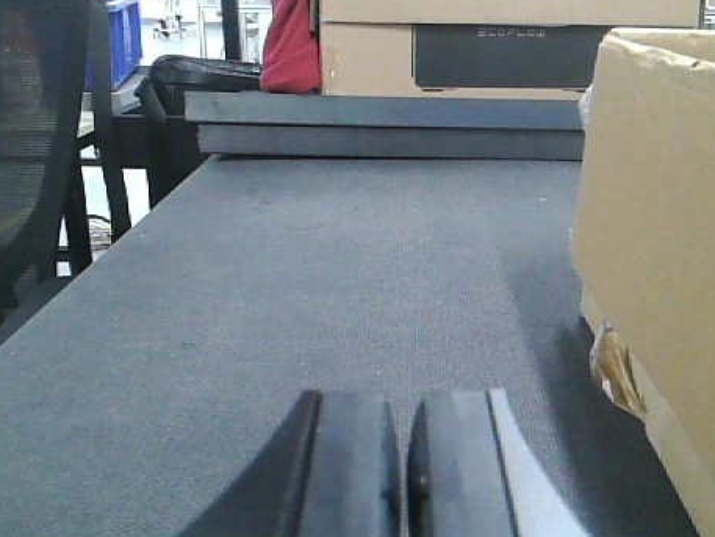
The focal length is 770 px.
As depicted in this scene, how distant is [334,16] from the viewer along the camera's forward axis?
2.936ft

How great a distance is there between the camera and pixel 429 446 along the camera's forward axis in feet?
0.292

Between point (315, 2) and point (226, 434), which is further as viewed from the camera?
point (315, 2)

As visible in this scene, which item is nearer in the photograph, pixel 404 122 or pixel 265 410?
pixel 265 410

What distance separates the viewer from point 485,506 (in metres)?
0.079

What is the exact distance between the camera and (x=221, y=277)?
609 mm

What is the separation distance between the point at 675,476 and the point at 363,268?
32.0cm

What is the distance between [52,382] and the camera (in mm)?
464

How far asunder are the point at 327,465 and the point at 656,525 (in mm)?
299

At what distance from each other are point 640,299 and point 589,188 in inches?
4.87

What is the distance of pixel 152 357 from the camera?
49.0 centimetres

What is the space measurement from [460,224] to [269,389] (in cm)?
32.9

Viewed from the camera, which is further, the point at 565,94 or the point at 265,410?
the point at 565,94

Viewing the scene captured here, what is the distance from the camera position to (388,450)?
0.090 m

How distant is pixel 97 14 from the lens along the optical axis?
1.198 metres

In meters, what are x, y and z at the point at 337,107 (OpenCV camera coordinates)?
(-0.024, -0.192, 0.914)

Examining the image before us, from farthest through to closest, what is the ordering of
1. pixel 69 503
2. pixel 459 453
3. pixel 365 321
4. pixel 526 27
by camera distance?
1. pixel 526 27
2. pixel 365 321
3. pixel 69 503
4. pixel 459 453

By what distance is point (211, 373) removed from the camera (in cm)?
47.0

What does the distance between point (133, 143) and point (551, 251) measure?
0.841 meters

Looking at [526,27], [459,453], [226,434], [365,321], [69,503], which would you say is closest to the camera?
[459,453]

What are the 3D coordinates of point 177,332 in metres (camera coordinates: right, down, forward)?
(-0.118, 0.042, 0.520)

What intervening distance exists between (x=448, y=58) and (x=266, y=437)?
61.9 centimetres

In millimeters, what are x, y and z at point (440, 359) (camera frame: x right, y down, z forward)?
(51, 56, 480)
